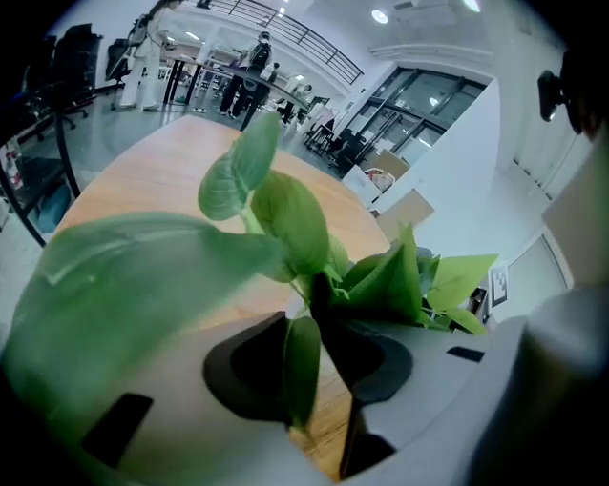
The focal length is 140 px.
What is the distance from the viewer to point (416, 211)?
227.8 cm

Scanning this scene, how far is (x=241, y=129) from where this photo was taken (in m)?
1.002

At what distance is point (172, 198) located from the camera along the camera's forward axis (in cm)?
19.3

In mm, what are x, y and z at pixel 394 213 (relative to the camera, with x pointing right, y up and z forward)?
(1805, 584, 2591)

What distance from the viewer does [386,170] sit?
2.785 metres

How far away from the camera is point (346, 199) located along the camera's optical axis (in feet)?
2.395

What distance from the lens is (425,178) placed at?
7.123 ft

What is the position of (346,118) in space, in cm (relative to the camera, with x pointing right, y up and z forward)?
(152.1, 447.4, 411.4)

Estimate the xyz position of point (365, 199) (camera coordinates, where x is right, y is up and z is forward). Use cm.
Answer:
(122.3, 87.9, 272.4)

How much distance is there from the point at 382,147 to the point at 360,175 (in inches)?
61.75

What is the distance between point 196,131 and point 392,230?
3.070 meters

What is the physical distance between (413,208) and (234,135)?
300.7 cm

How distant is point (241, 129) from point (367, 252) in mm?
1388

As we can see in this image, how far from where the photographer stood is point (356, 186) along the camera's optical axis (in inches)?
114.99

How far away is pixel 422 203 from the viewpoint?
2207 millimetres

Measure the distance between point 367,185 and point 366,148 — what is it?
6.364ft

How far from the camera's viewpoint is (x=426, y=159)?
2123mm
